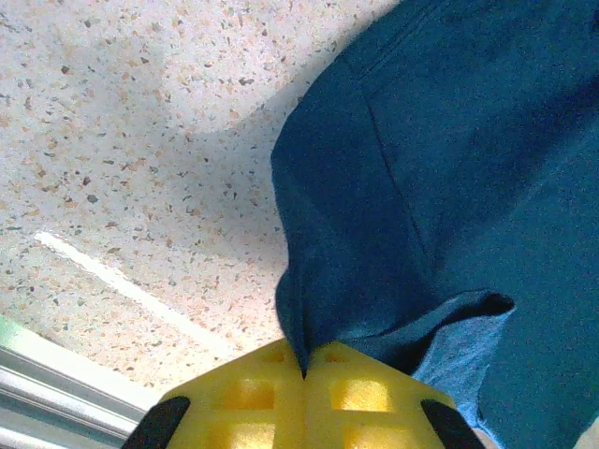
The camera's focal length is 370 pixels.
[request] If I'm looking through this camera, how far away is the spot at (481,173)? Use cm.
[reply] 21.1 cm.
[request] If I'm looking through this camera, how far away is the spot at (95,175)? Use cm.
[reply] 13.8 cm.
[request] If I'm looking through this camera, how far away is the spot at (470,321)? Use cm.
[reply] 15.2 cm.
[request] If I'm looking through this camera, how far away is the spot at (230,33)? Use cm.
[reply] 14.1 cm.
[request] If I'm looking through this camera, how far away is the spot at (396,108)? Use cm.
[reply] 18.1 cm.
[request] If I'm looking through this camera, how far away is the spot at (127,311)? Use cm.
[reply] 16.2 cm.
